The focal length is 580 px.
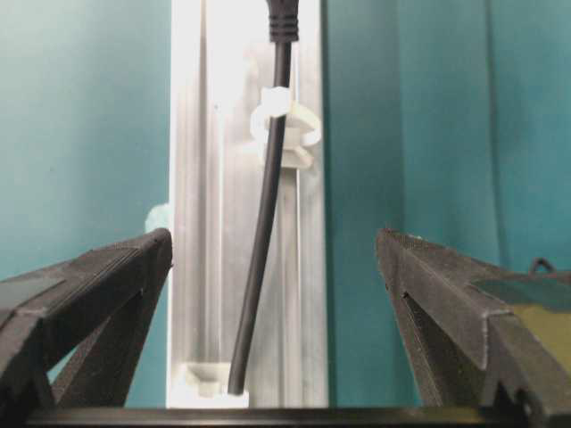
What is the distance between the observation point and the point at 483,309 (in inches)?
3.57

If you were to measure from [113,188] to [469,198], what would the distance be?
157mm

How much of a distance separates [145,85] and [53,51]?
4.0 centimetres

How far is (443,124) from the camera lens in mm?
266

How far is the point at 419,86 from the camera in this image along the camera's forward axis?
0.267 m

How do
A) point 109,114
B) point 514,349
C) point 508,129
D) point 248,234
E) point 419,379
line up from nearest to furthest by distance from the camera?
point 514,349
point 419,379
point 248,234
point 109,114
point 508,129

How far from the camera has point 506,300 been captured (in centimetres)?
9.4

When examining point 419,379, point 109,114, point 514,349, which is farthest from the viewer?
point 109,114

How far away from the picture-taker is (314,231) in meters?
0.222

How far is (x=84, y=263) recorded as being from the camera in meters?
0.118

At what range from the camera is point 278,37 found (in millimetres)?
178

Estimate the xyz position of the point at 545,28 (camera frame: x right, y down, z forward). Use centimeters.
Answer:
(12.8, -9.5, 28.2)

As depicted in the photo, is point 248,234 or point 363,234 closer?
point 248,234

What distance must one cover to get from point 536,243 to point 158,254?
193 mm

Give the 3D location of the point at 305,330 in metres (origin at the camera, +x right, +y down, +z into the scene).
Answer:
(0.009, 0.040, 0.215)

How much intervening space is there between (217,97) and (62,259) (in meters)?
0.091

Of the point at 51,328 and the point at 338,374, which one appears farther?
the point at 338,374

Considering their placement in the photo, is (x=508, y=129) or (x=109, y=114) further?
(x=508, y=129)

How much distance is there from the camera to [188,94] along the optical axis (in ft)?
0.794

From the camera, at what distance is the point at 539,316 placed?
87 millimetres

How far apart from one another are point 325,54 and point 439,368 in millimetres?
177

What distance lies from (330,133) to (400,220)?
0.162 ft

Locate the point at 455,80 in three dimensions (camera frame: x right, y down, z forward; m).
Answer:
(0.081, -0.066, 0.270)
